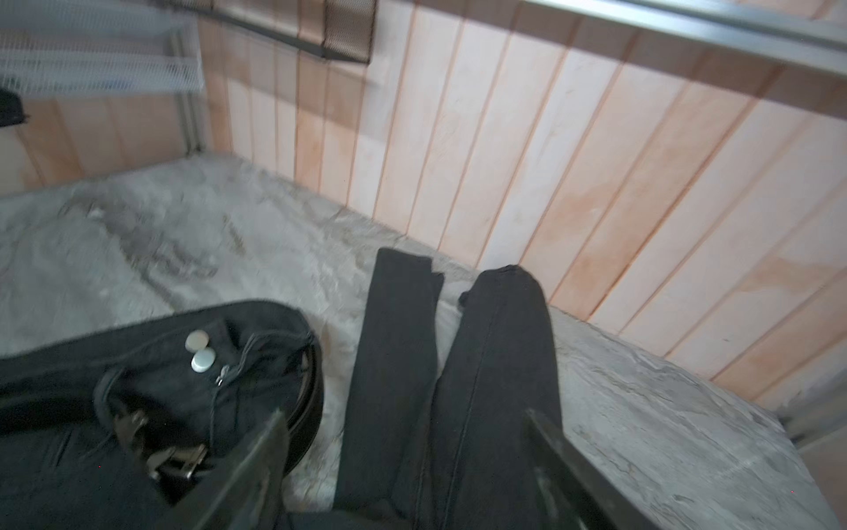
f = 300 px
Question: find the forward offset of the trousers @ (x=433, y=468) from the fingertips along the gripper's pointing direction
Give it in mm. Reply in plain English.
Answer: Looks like 102 mm.

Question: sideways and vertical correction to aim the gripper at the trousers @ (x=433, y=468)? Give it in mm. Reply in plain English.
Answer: That's 24 mm right and 193 mm down.

